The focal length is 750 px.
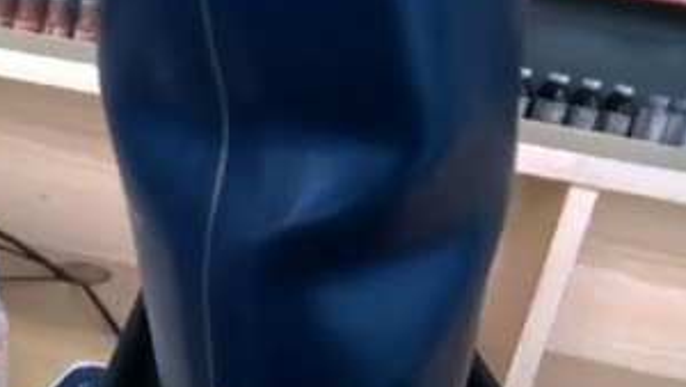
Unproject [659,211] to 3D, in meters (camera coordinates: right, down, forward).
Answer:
(0.228, 0.016, 0.590)

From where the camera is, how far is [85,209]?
2.015 feet

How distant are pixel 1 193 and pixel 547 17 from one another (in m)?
1.524

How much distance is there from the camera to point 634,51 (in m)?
1.895

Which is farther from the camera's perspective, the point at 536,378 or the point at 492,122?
the point at 536,378

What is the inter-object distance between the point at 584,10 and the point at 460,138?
193.1 cm

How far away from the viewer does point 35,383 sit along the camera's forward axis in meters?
0.423

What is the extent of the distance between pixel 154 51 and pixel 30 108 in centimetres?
59.2

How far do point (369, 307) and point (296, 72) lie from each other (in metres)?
0.018

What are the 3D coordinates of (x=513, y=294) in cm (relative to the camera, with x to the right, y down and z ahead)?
(11.7, 7.2, 54.2)

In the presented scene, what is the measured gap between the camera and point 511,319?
0.535 m

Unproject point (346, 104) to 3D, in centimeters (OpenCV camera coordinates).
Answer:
(0.0, -0.6, 5.1)

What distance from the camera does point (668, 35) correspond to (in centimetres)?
188.2

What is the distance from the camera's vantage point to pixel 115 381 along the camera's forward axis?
0.285 ft

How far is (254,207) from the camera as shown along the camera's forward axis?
0.173 ft

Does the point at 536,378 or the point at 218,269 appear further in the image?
the point at 536,378

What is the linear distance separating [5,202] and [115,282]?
0.129 m

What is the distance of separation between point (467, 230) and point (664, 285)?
608 mm

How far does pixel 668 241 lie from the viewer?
0.601m

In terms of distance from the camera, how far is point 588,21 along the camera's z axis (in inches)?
73.81

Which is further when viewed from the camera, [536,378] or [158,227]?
[536,378]
